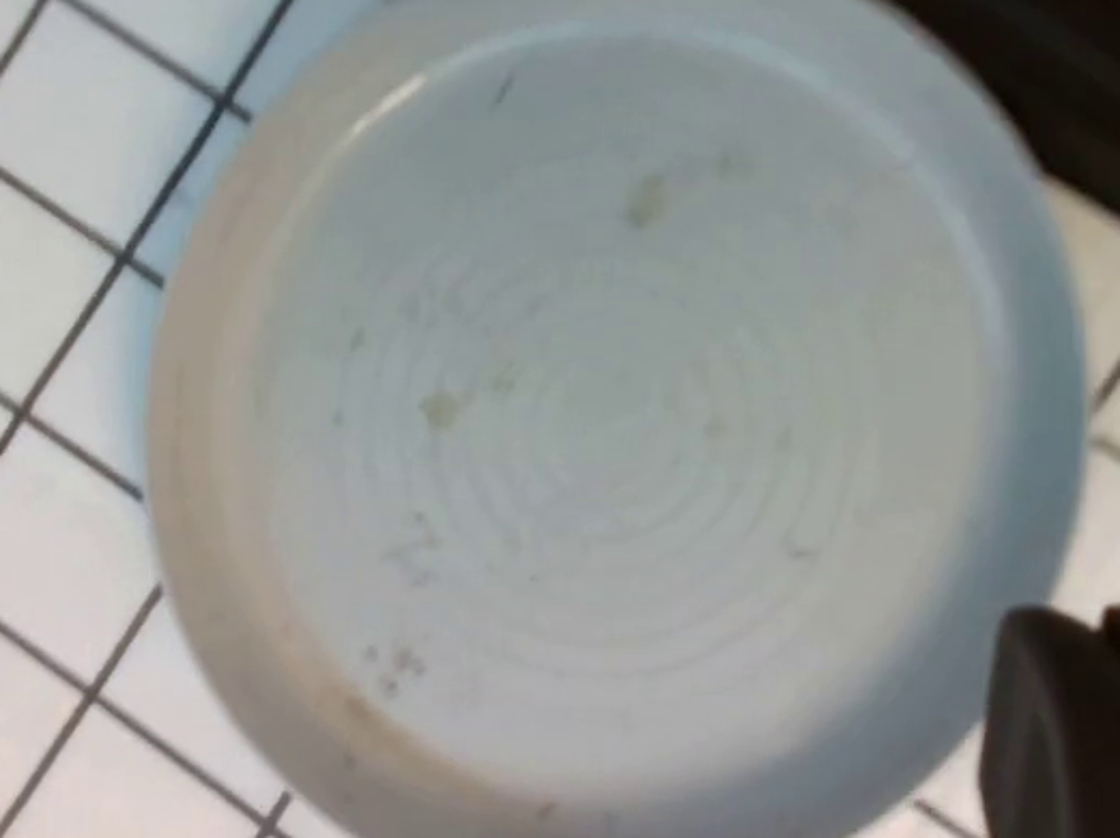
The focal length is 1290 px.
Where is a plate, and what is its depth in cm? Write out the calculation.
Pixel: (615, 389)
Edges: (151, 386), (1082, 386)
Span in pixels = 1082 − 151 = 931 px
Real span ≈ 20.6 cm
Distance from the camera = focal length × real span / span in pixels = 1290 × 20.6 / 931 = 28.5 cm
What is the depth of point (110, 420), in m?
0.31
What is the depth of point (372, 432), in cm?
30.3
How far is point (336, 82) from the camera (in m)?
0.30
